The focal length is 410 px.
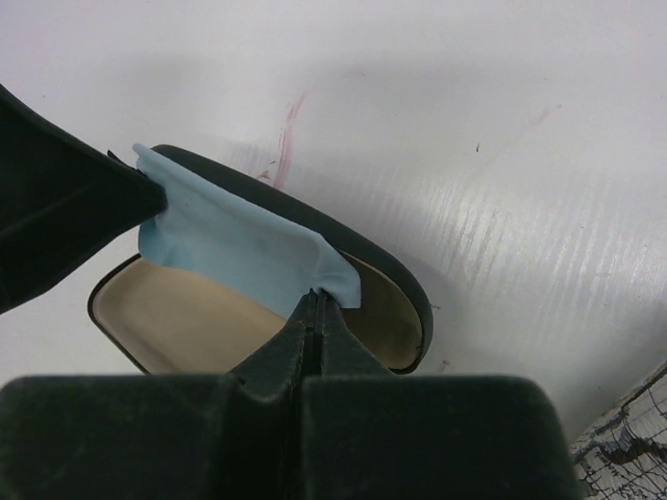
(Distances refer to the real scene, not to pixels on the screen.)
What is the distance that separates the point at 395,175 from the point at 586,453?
12.2cm

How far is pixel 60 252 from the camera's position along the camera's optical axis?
0.15 m

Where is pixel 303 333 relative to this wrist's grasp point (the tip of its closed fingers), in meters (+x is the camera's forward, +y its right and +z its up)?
(-0.043, -0.002, -0.001)

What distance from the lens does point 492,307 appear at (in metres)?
0.16

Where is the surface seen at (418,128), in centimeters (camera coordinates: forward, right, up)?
(17.8, 3.6, 5.4)

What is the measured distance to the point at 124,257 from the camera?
10.35 inches

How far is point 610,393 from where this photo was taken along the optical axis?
13.8cm

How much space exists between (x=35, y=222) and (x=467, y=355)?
163mm

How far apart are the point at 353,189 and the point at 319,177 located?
0.02m

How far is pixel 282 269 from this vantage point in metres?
0.18

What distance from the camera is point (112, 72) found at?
0.29 metres

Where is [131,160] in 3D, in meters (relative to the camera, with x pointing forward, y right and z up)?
(0.267, -0.135, 0.060)

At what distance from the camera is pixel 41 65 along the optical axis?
1.090 ft

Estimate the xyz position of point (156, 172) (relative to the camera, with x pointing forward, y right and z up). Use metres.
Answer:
(0.182, -0.080, 0.036)

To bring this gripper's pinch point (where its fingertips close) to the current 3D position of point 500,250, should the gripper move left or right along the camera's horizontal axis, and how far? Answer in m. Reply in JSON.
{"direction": "right", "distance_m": 0.070}

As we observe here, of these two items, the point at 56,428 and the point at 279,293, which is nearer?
the point at 56,428

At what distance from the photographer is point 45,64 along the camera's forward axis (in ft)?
1.08

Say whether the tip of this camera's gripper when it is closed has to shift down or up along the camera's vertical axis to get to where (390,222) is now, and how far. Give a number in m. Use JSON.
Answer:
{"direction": "up", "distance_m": 0.033}

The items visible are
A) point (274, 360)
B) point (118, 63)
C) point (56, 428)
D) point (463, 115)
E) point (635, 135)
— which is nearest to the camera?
point (56, 428)

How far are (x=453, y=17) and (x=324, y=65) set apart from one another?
2.51 inches

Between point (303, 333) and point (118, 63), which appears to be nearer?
point (303, 333)

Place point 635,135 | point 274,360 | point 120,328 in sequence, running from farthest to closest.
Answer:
point 120,328, point 635,135, point 274,360

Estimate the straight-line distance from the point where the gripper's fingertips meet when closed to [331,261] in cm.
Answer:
2.0

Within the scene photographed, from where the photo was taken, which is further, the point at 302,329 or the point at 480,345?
the point at 480,345

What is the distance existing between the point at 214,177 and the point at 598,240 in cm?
15.0

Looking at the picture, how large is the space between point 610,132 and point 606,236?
3.8 cm

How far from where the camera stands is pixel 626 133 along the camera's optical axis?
0.14 m
